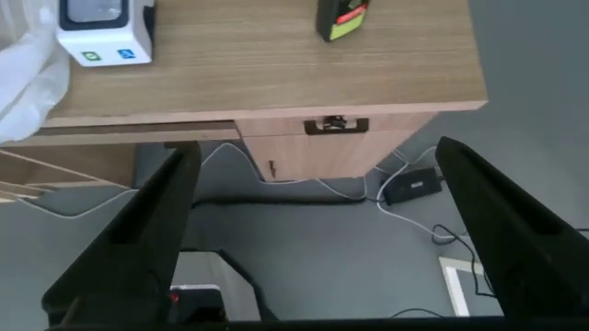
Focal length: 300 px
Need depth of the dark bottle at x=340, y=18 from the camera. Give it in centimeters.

Around 39 cm.

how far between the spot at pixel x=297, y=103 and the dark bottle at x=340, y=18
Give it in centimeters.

Around 12 cm.

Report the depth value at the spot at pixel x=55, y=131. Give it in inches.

Around 19 in.

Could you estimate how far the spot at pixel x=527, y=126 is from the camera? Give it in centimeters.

Around 122 cm.

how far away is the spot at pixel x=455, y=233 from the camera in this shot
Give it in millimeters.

Around 1098 mm.

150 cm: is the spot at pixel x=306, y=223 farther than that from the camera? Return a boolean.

False

